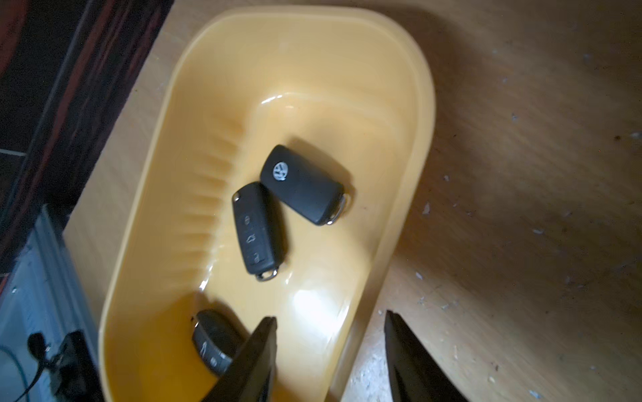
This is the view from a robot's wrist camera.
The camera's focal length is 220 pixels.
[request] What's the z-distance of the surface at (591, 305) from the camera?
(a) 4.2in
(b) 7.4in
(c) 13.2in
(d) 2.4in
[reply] a
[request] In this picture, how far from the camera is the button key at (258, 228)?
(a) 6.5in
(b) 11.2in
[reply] a
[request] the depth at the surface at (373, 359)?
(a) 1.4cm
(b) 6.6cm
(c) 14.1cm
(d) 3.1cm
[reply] c
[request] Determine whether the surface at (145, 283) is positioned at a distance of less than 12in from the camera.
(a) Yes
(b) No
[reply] a
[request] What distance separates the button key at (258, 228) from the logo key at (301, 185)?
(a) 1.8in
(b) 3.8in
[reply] a
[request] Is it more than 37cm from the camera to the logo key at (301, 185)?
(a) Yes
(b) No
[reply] b
